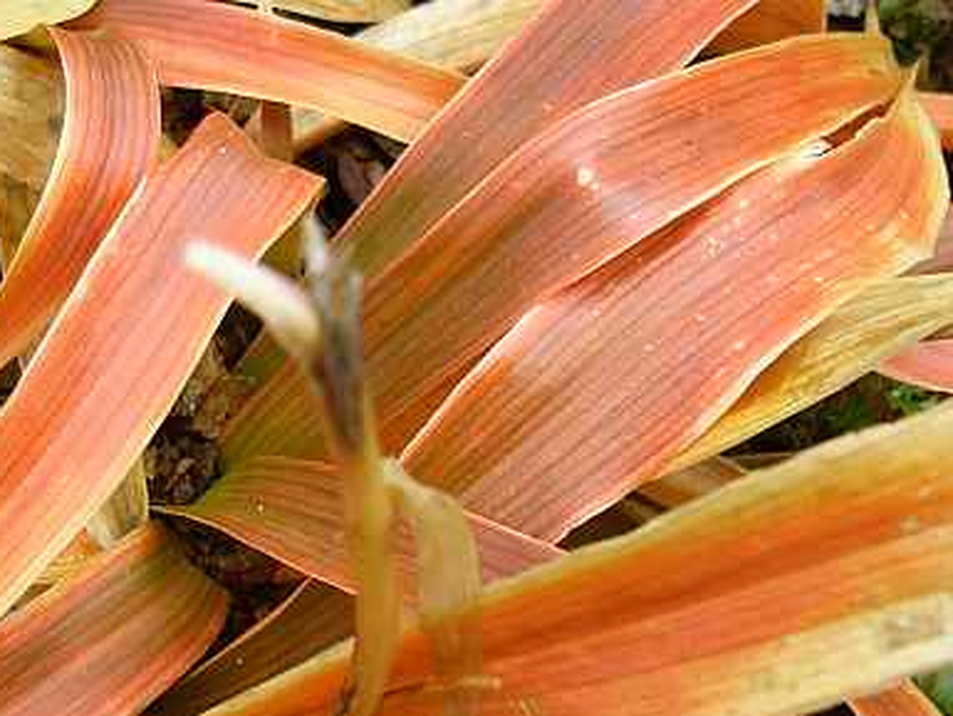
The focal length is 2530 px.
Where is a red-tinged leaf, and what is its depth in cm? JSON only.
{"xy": [573, 219], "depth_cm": 50.6}
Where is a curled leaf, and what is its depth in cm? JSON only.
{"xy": [68, 201], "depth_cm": 50.3}
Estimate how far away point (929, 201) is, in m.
0.504
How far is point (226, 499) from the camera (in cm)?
50.9
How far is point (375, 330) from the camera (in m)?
0.510
